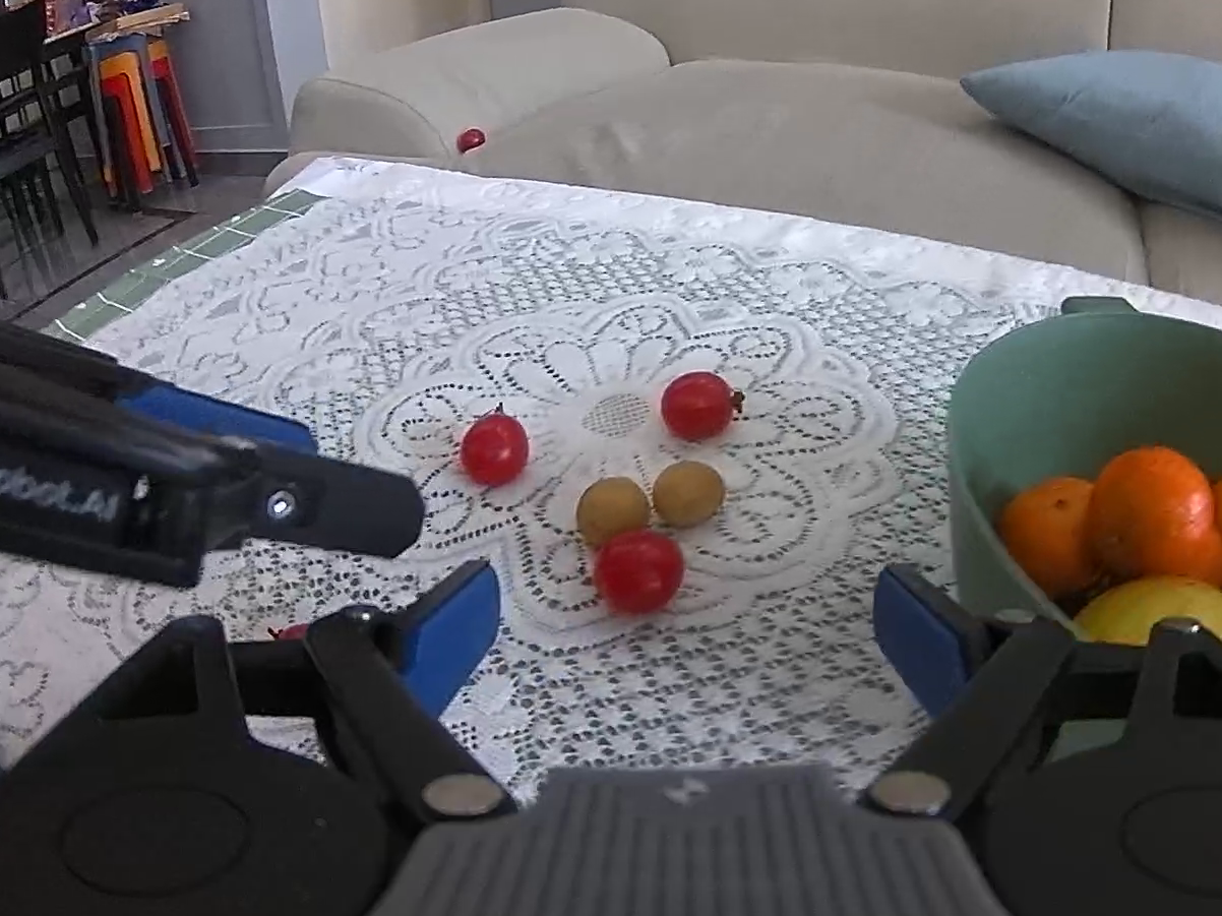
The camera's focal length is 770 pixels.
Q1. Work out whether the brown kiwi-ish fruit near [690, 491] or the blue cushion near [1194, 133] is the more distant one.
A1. the blue cushion

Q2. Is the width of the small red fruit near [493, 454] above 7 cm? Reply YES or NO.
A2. NO

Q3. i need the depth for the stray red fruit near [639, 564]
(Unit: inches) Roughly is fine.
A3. approx. 10 in

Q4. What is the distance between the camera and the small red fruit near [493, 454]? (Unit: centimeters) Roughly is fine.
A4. approx. 31 cm

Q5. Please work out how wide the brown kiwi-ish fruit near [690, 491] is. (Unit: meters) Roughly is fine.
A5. approx. 0.03 m

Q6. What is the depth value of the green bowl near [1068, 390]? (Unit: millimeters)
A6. approx. 274 mm

